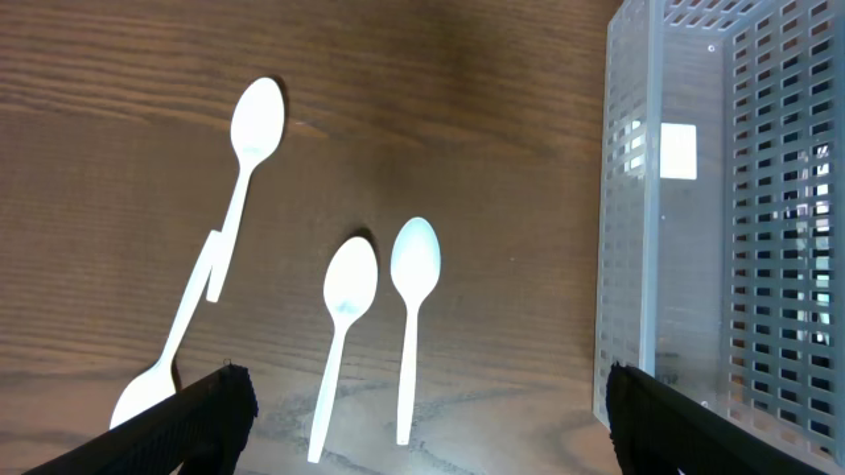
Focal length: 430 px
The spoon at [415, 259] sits 23.0 cm from the gripper's fingertips.
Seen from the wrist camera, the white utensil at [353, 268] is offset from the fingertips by 5.2 cm left.
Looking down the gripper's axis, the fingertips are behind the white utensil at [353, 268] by 20.1 cm.
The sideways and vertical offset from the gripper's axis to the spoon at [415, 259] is 0.7 cm left and 8.5 cm down.
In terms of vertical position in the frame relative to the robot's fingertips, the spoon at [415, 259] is further up.
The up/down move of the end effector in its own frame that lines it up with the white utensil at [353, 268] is 8.6 cm down.
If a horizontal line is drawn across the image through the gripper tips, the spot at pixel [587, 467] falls below it.
